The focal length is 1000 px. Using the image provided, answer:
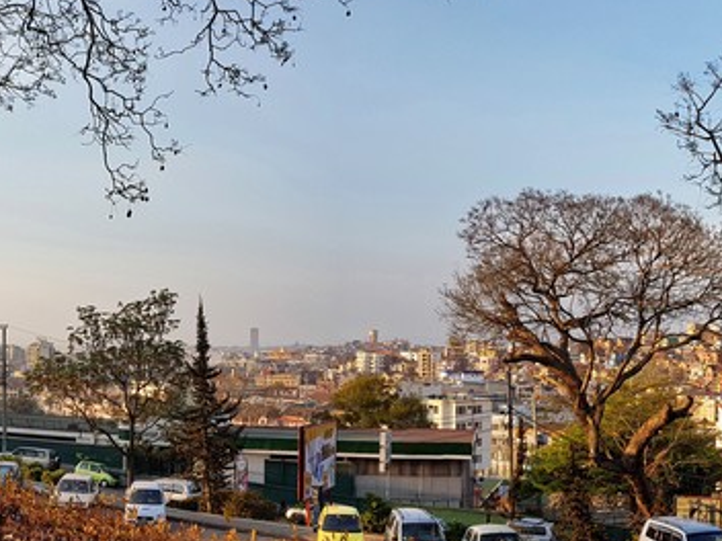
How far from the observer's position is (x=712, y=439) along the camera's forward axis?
115 feet

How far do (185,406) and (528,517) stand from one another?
42.2 feet

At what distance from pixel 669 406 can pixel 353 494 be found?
17.2m

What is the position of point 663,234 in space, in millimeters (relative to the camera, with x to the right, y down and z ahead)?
(6189, -737, 19850)

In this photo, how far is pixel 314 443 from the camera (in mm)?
24349

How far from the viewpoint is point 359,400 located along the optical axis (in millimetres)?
52737

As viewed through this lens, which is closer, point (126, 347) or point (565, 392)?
point (565, 392)

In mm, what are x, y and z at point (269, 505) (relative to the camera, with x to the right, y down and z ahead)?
(-2433, 6412, 27638)

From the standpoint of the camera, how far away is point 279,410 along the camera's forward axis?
78266mm

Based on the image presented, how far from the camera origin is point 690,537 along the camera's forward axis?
1494 centimetres

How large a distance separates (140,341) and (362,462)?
10046 mm

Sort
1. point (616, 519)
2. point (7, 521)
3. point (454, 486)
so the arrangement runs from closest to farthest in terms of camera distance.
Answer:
1. point (7, 521)
2. point (616, 519)
3. point (454, 486)

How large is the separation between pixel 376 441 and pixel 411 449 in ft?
4.71

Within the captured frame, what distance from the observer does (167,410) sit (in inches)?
1363

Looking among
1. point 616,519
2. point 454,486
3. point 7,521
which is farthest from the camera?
point 454,486

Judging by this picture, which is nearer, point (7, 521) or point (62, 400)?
point (7, 521)

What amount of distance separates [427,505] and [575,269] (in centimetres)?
1821

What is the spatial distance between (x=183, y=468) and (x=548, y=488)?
45.4 ft

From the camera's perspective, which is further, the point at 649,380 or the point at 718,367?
the point at 649,380

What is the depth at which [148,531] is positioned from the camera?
19.7 ft

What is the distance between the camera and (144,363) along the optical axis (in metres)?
33.1

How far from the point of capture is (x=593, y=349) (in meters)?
20.5

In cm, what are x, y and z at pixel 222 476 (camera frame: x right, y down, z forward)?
(-462, 700, 3455)
